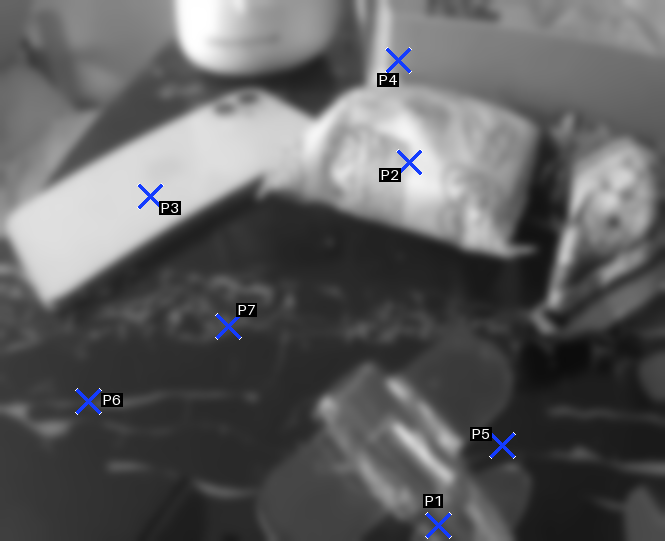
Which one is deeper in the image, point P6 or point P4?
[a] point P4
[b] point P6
[a]
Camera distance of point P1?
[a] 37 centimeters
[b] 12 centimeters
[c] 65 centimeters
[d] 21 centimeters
[b]
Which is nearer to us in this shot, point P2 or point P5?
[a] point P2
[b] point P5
[b]
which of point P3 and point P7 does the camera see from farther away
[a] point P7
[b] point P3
[b]
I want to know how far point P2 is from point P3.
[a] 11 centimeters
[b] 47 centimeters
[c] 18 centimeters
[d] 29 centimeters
[a]
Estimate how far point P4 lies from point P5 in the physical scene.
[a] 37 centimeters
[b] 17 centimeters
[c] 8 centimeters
[b]
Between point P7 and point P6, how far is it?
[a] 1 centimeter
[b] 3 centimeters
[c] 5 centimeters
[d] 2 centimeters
[c]
